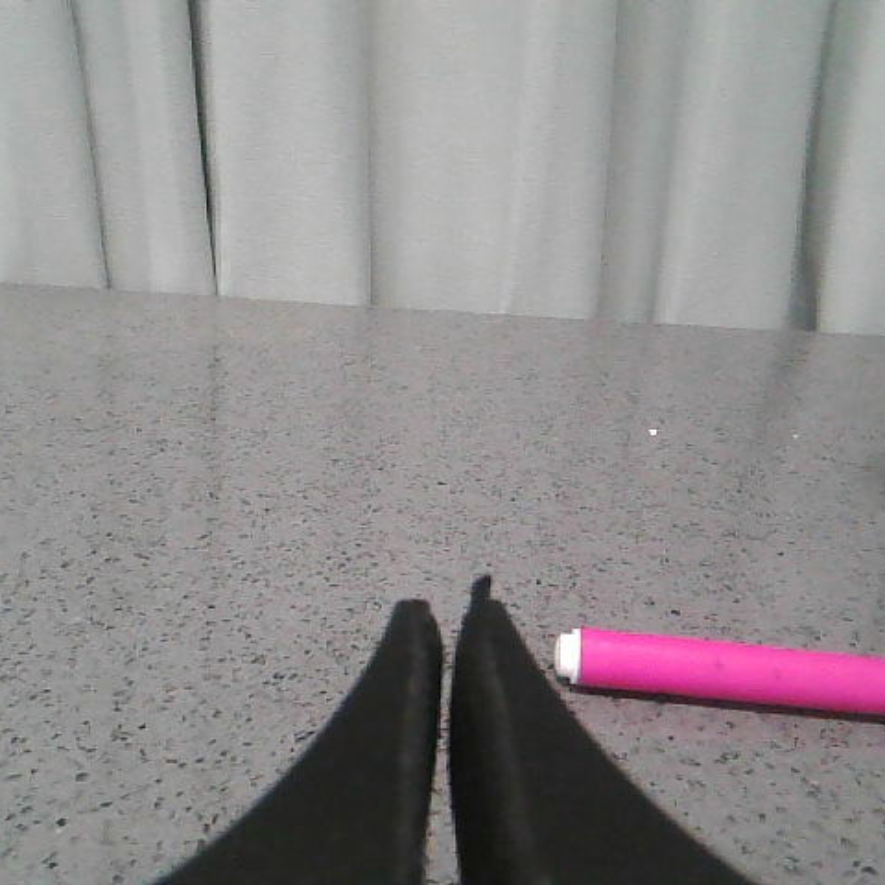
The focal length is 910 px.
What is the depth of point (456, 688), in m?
0.100
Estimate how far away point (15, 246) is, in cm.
61.1
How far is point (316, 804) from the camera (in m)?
0.070
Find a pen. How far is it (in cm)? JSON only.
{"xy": [596, 659], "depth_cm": 25.4}
